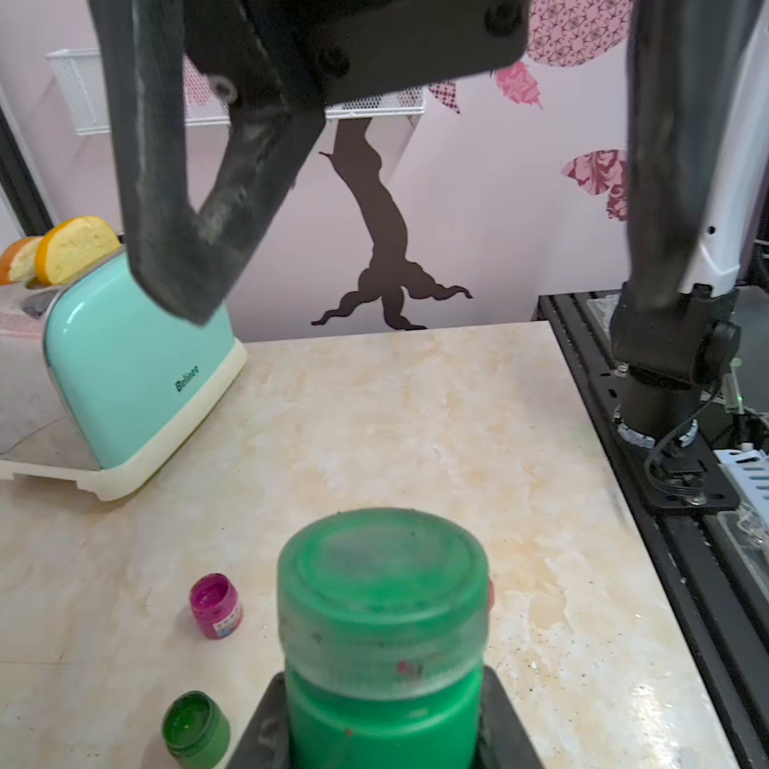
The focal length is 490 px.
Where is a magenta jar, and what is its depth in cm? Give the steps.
Pixel: (214, 607)
Edge pixels: (202, 578), (230, 634)
Size in the image = sqrt((230 - 202)**2 + (634 - 578)**2) = 63 px
Actual size ~ 4.4 cm
Distance from the camera = focal length * actual size / size in the image = 490 * 4.4 / 63 = 34.2 cm
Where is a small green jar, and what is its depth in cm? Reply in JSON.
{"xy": [196, 732], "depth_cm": 29.3}
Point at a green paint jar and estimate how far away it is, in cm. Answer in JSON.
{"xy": [380, 747], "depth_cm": 7.0}
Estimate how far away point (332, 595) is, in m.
0.073
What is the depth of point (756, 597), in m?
0.345
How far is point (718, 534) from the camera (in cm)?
38.9
